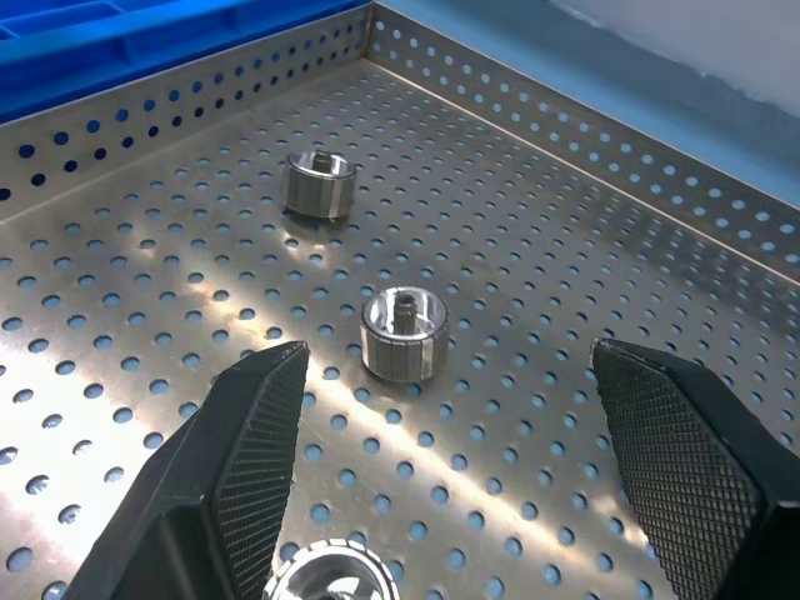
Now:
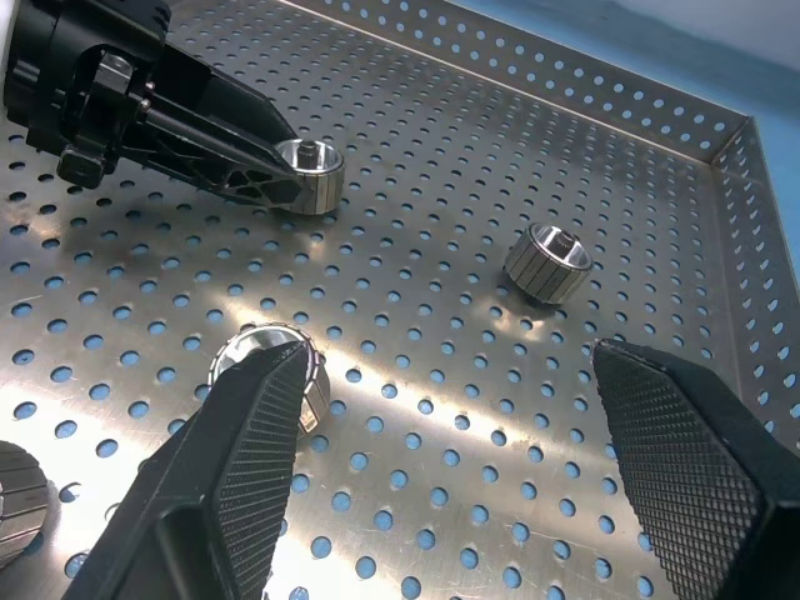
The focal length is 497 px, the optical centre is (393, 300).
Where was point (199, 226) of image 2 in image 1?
hidden
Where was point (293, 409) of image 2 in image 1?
on the gripper
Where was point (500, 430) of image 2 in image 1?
out of view
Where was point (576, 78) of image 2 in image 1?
[733, 211]
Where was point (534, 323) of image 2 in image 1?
hidden
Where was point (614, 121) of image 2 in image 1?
[773, 265]
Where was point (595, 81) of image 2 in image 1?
[757, 219]
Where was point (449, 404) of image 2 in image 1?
out of view
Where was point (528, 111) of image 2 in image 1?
[669, 242]
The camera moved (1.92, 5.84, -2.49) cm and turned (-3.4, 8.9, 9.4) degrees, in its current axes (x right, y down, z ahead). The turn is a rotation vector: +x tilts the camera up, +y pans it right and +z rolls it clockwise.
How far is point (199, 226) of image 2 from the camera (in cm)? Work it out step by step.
Match in image 1: hidden, so can't triangulate
Depth by eye ≈ 23.2 cm
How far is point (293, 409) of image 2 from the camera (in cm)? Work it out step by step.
Match in image 1: it moves with the camera, so can't triangulate
Depth by eye ≈ 9.4 cm
